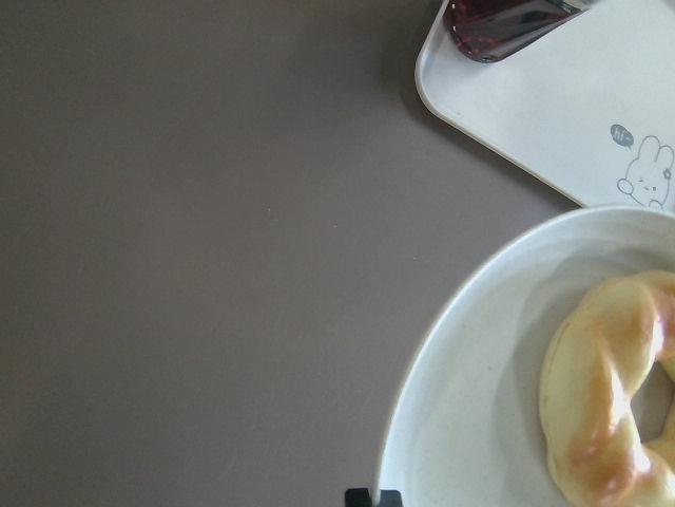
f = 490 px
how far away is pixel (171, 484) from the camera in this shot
approx. 32.6 centimeters
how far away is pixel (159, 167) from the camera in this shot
approx. 31.7 centimeters
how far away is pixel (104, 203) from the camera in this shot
approx. 30.7 centimeters
